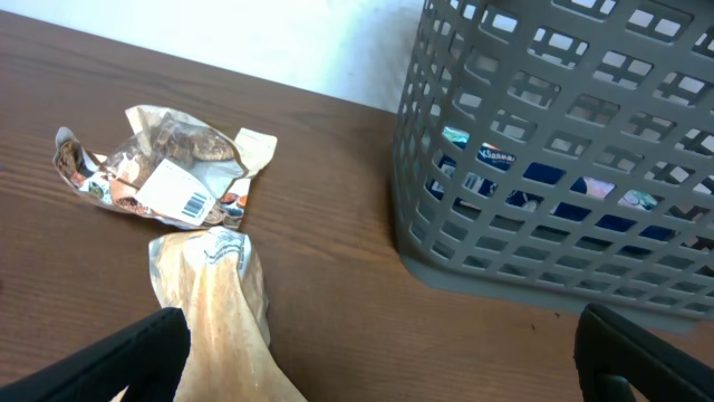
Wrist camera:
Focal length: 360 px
Is the barcode label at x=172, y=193 narrow enough for a 2.5 in grip? Format: JSON
Answer:
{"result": true}
Toward the pale tan packet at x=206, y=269, does the barcode label need to move up or down in the image? Format: JSON
Answer:
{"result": "down"}
